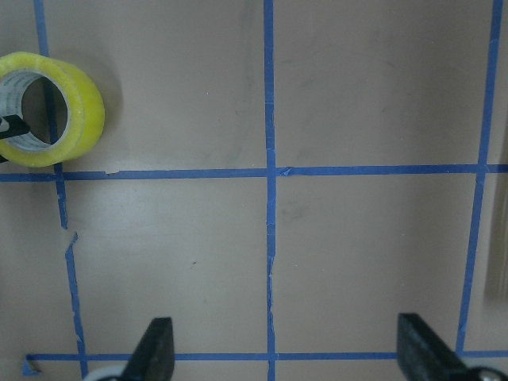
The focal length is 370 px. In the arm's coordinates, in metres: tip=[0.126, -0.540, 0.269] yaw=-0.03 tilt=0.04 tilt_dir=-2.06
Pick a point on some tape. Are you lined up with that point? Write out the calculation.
Tape: pixel (21, 67)
Going straight down, the gripper lands at: (270, 205)
Gap right in the image ≈ -0.236 m
Gap up in the image ≈ 0.150 m
Image right, in the arm's axes = (cos(yaw), sin(yaw)) = (cos(-0.03), sin(-0.03)) = (1.000, -0.030)
Image up, in the arm's axes = (-sin(yaw), cos(yaw)) = (0.030, 1.000)
Move = gap right × image right + gap up × image up = -0.236 × (1.000, -0.030) + 0.150 × (0.030, 1.000) = (-0.231, 0.157) m
Target = tip + move = (0.126, -0.540) + (-0.231, 0.157) = (-0.105, -0.383) m
Length of the move = √((-0.231)² + 0.157²) = 0.279 m
Lined up (within 0.02 m)? 0.279 ≥ 0.02, so no
